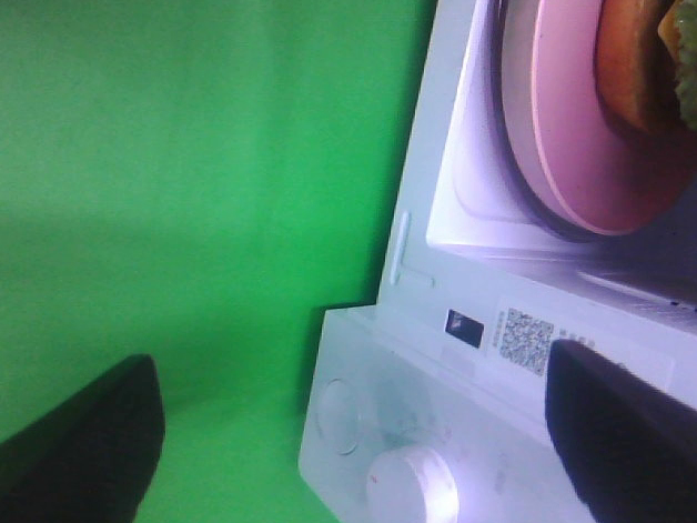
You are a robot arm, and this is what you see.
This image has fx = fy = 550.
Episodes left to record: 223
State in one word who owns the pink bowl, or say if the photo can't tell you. Unknown
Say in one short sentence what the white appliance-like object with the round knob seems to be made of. It seems to be made of plastic.
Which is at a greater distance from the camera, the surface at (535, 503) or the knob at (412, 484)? The knob at (412, 484).
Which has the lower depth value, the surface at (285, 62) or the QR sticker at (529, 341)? The QR sticker at (529, 341).
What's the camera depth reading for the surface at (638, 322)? Roughly 6.7 inches.
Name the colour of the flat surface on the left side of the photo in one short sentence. The surface is green.
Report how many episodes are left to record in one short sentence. There are 223 episodes left to record.
